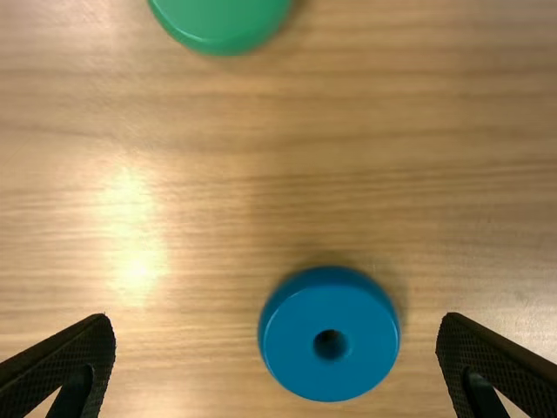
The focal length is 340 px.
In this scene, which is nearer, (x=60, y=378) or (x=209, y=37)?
(x=60, y=378)

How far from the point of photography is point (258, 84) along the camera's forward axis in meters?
0.147

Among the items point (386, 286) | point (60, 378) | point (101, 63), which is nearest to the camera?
point (60, 378)

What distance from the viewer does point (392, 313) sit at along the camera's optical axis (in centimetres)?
15.3

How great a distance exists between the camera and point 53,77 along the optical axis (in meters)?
0.149

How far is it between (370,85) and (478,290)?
113 millimetres

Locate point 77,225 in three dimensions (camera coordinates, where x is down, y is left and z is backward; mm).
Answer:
(8, 96, -165)

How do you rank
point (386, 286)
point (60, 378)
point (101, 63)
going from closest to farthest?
point (60, 378) → point (101, 63) → point (386, 286)

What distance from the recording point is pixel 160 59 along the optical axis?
0.478 ft

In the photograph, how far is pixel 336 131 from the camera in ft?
0.495

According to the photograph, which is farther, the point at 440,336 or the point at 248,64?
the point at 248,64

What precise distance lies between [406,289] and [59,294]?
0.178 meters

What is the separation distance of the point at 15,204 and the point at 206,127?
0.103 m

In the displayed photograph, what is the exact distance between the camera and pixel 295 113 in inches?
5.89

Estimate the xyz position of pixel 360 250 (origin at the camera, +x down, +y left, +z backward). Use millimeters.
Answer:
(19, -42, -164)

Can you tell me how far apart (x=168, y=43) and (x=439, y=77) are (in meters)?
0.117

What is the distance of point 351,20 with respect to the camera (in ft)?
0.459

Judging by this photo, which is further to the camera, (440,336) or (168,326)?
(168,326)

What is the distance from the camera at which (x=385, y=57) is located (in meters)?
0.143

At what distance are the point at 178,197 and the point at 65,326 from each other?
9.7cm

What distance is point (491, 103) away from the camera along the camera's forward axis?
0.146 metres

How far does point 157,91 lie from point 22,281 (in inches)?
4.81

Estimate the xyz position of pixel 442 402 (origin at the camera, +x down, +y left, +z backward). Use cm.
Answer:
(10.5, -9.3, -18.2)
